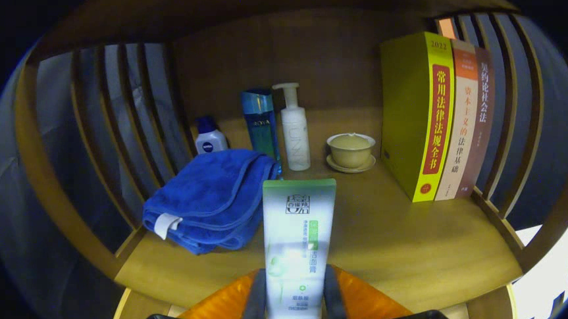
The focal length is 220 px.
### I want to know how far the spot at 389,183 is from the camera.
33.3 cm

### I'm trying to figure out if the spot at 199,74 or the spot at 427,171 is closer to the camera. Which?
The spot at 427,171

### The spot at 156,136 vs the spot at 417,148: is the first one nearer the camera? (Y/N)
N

### Camera distance of the spot at 239,155?
31.0 cm

